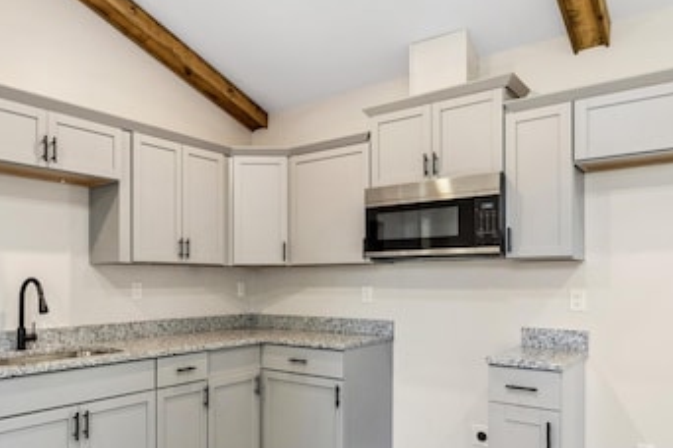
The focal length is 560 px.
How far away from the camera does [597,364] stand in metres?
3.25

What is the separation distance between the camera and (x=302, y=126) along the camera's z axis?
4474 millimetres

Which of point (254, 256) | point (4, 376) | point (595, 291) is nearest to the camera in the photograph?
point (4, 376)

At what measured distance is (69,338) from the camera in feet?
10.1

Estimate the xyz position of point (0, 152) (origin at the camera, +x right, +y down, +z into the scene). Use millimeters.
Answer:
(-1631, -357, 2542)

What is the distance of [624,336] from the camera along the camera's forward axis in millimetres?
3191

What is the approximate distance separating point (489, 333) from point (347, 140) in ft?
4.92

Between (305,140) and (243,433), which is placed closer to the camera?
(243,433)

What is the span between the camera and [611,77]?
10.9ft

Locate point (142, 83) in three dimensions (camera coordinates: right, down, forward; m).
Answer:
(-1.33, -0.95, 3.78)

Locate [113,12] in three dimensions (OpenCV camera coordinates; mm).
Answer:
(-1414, -1320, 3493)

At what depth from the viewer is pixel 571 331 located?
3.32 m

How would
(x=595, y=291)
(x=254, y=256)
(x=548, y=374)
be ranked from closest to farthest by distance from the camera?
(x=548, y=374) → (x=595, y=291) → (x=254, y=256)

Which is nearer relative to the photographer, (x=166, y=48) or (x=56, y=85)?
(x=56, y=85)

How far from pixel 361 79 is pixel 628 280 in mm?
2066

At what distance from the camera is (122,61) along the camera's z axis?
365 cm

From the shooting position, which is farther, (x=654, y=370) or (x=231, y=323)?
(x=231, y=323)

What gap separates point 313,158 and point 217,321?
143cm

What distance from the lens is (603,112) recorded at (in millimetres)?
3039

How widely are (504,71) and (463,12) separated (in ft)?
1.46

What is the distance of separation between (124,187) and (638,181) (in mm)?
2746

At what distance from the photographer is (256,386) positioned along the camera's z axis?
3588mm

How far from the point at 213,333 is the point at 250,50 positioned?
6.61 feet
